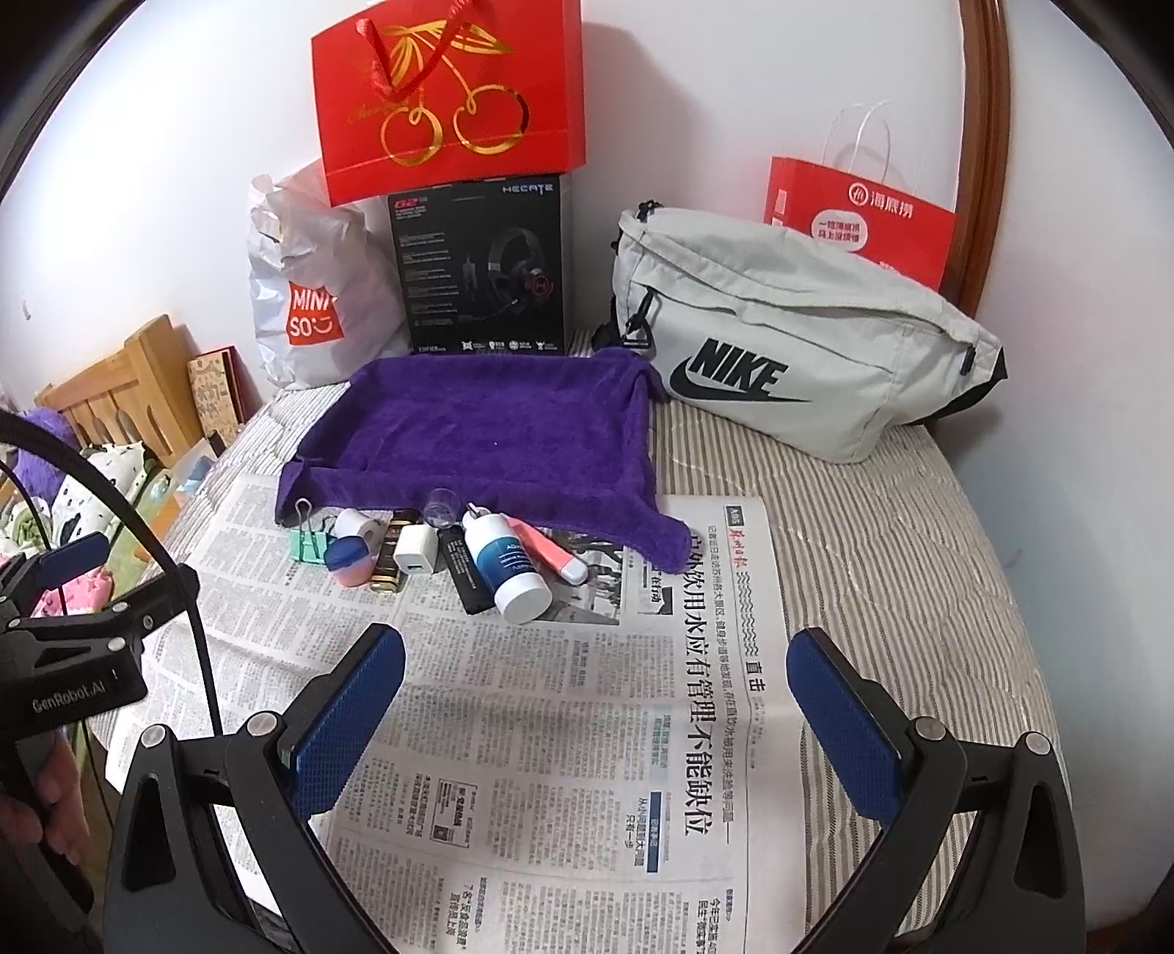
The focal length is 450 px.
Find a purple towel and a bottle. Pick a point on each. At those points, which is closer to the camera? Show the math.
Purple towel: at (536, 439), depth ≈ 42.3 cm
Bottle: at (507, 571), depth ≈ 28.2 cm
Depths: 28.2 < 42.3
Closer to the camera: bottle
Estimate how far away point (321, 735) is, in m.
0.06
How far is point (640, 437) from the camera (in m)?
0.38
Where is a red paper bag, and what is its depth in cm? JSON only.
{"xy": [882, 223], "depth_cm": 36.9}
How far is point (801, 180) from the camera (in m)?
0.36
